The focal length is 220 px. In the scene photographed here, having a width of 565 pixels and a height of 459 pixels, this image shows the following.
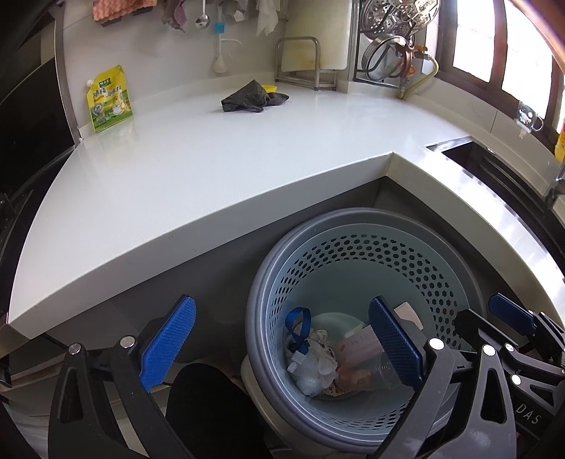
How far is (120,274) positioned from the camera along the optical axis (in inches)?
5.05

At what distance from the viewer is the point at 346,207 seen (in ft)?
0.896

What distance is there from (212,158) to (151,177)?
0.220 feet

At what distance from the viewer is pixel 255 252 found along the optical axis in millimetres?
222

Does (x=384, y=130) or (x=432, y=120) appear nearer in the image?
(x=384, y=130)

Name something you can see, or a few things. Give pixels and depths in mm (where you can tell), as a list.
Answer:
- pale blue perforated trash basket (353,254): 300 mm
- blue ribbon (296,324): 332 mm
- clear plastic cup (374,374)
- metal rack (303,63): 483 mm
- black sink (494,165)
- white counter (194,159): 206 mm

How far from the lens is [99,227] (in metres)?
0.137

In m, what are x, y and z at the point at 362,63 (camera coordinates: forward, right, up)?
(0.436, 0.225, 0.491)

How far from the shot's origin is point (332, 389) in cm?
30.3

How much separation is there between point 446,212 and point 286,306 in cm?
23.9

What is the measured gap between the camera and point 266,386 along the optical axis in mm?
132

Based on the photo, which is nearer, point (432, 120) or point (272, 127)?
point (272, 127)

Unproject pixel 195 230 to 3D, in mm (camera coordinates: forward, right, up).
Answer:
(150, -64, 4)

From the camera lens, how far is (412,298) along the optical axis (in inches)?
11.06

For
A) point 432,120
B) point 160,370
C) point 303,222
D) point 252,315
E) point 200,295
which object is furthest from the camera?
point 432,120

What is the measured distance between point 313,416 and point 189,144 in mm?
305

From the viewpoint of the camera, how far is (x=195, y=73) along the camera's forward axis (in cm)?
47.5

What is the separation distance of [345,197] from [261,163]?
4.60 inches
